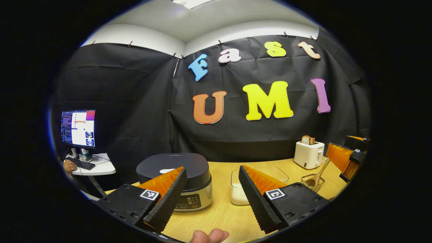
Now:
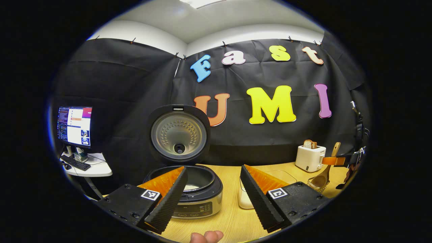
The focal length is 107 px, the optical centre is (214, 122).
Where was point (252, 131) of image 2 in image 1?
[249, 127]
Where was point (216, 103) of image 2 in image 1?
[213, 100]
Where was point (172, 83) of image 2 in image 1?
[172, 83]
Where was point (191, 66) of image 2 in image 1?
[189, 66]
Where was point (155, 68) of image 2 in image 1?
[154, 69]
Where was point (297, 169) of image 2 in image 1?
[295, 166]
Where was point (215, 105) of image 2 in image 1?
[213, 103]
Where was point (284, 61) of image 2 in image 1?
[280, 57]
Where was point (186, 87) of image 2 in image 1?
[184, 87]
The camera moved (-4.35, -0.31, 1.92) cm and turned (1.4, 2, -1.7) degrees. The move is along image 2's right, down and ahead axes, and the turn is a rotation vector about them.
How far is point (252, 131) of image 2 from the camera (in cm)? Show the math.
Match in image 1: (249, 127)
Lens distortion: small
Without the rotation = (249, 127) rotated by (-1.4, -2, 1.7) degrees = (245, 131)
Disparity in x = 245 - 252 = -7 px, too small to triangulate
Estimated depth ≈ 67.6 cm
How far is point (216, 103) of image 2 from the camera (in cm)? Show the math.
Match in image 1: (213, 100)
Lens distortion: small
Without the rotation = (213, 100) rotated by (-1.4, -2, 1.7) degrees = (210, 103)
Disparity in x = 210 - 216 = -6 px, too small to triangulate
Estimated depth ≈ 82.6 cm
